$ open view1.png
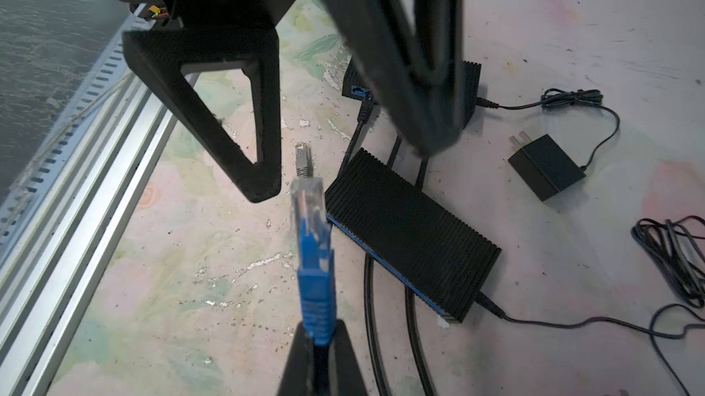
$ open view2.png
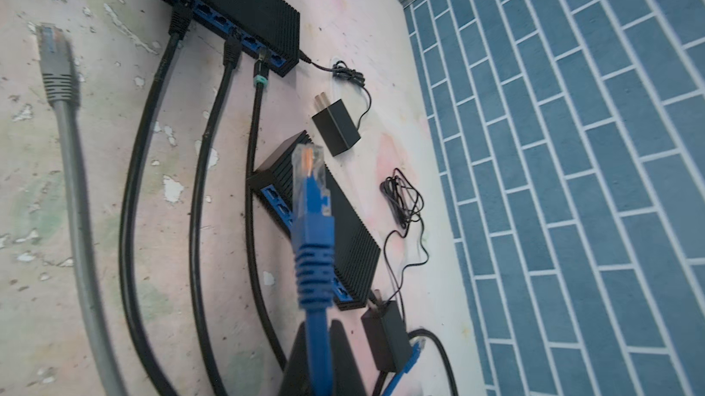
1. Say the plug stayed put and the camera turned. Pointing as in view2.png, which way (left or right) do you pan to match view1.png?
Left
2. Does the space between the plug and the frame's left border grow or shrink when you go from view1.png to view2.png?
Shrink
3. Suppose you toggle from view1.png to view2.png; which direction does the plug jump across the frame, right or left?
Left
